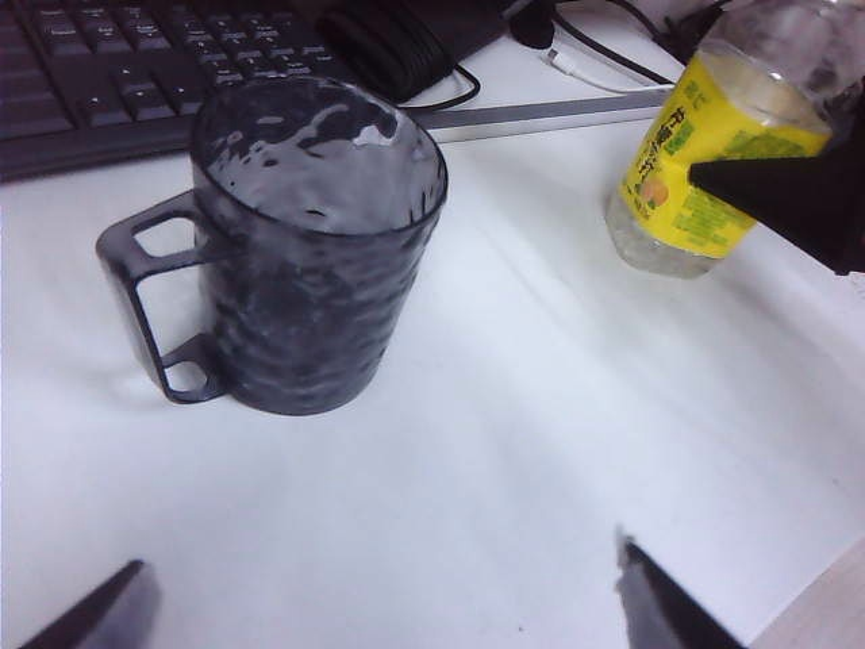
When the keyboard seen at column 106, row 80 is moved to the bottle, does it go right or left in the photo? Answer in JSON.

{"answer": "right"}

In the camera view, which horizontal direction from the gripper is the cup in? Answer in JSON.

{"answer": "left"}

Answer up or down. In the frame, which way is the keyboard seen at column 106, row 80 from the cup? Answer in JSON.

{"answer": "up"}

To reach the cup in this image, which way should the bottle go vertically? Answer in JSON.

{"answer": "down"}

